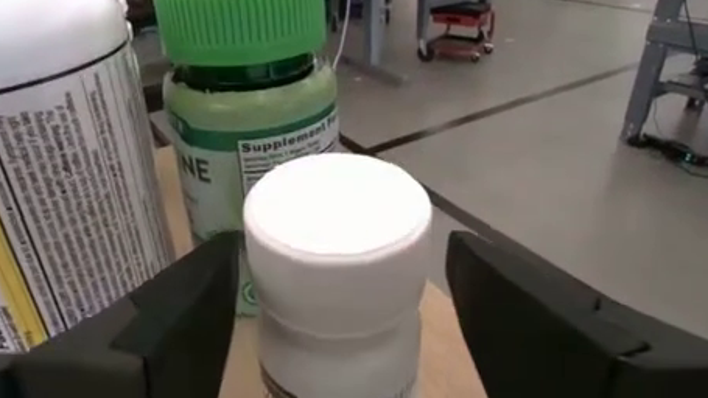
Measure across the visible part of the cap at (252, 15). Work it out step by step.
Actual span ≈ 4.0 cm
Edges: (158, 20), (324, 12)
Span in the image = √((324 − 158)² + (20 − 12)²) = 166 px
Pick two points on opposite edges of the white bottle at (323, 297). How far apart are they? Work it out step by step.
Actual span ≈ 2.8 cm
Edges: (259, 297), (420, 297)
Span in the image = 420 − 259 = 161 px
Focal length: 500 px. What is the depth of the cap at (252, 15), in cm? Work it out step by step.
Distance from the camera = focal length × actual span / span in the image = 500 × 4.0 / 166 = 12.0 cm
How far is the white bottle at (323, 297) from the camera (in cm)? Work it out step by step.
Distance from the camera = focal length × actual span / span in the image = 500 × 2.8 / 161 = 8.7 cm
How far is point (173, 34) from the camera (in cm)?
11.9
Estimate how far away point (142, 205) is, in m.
0.126
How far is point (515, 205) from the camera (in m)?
1.816
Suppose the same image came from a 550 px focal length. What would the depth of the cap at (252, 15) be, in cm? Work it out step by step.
Distance from the camera = focal length × actual span / span in the image = 550 × 4.0 / 166 = 13.3 cm
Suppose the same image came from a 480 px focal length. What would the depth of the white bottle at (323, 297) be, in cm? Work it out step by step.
Distance from the camera = focal length × actual span / span in the image = 480 × 2.8 / 161 = 8.3 cm
